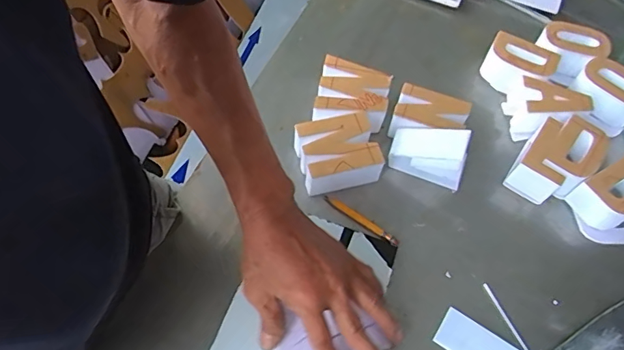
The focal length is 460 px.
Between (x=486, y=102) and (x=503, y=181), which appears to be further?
(x=486, y=102)

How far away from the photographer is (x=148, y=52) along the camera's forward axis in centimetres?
37.9

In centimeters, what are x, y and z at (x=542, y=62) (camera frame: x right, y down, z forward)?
(29.2, -14.4, 58.9)

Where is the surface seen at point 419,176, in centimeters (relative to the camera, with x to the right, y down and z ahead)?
(12.5, 0.2, 53.7)

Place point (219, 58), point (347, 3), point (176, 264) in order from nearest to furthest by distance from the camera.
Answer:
point (219, 58)
point (176, 264)
point (347, 3)

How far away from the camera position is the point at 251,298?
409 mm

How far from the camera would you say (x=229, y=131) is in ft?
1.259

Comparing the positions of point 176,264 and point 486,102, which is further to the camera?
point 486,102

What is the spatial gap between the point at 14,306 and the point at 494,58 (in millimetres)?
568

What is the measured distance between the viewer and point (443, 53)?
653 millimetres

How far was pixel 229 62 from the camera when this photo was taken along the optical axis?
38.4cm

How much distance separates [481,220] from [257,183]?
0.286 meters

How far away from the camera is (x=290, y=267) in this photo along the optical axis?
1.268 ft

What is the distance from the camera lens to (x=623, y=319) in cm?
47.1

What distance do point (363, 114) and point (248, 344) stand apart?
0.272 metres

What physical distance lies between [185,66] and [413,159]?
0.267m

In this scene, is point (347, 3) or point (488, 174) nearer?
point (488, 174)

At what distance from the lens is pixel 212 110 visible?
1.249 feet

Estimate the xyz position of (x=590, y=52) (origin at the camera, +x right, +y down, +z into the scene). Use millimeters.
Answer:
(365, -161, 608)

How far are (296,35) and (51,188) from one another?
17.98 inches

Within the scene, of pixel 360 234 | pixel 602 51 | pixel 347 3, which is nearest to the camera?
pixel 360 234

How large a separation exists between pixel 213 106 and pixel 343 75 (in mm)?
219

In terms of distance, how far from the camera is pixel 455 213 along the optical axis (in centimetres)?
53.4
